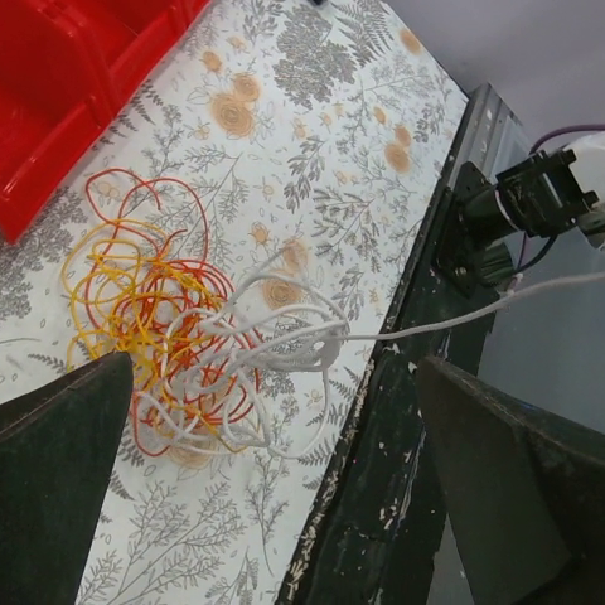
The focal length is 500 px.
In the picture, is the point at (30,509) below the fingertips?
yes
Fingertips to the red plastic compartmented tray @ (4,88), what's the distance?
315 mm
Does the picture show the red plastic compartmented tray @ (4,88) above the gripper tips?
yes
